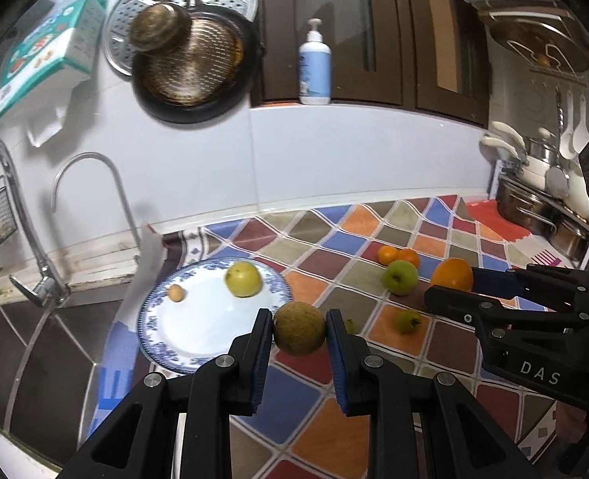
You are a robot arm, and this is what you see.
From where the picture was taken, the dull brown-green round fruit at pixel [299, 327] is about 4 in away.
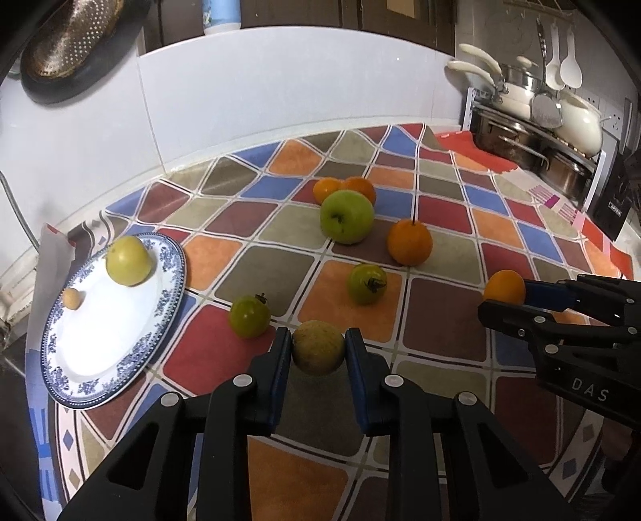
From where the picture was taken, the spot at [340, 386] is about 5 in away.
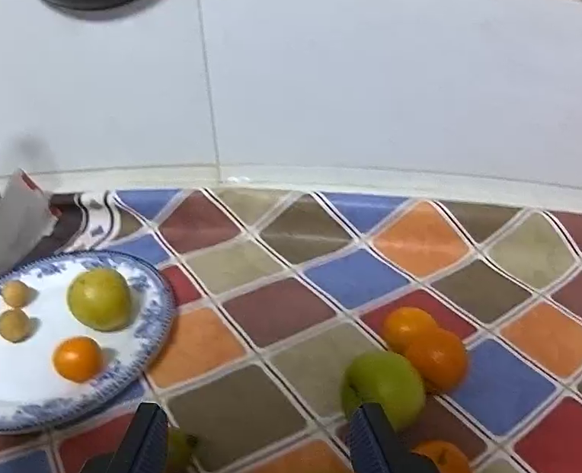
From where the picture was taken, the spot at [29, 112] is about 19 in away.
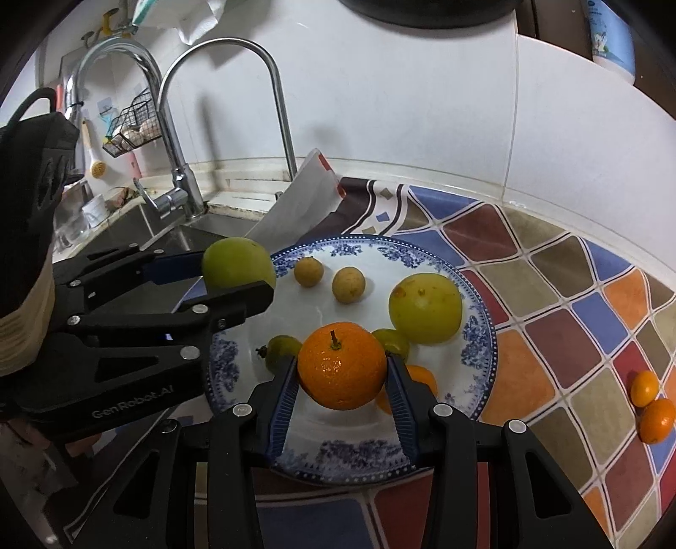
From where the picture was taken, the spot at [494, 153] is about 9 in away.
